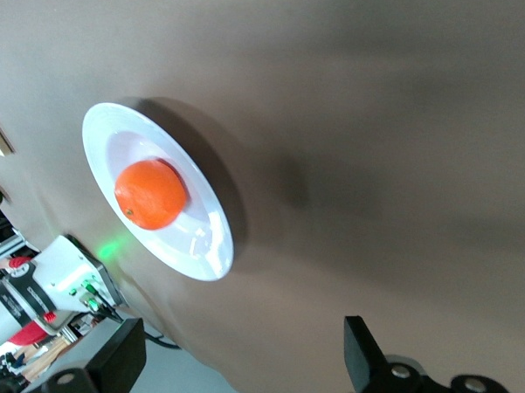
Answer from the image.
- Is the orange at (x=150, y=193) closer to the image's left edge than to its right edge?
= yes
- Rotate the picture 90 degrees anticlockwise: which edge, top or bottom, is the orange at (x=150, y=193) now closer to?
= bottom
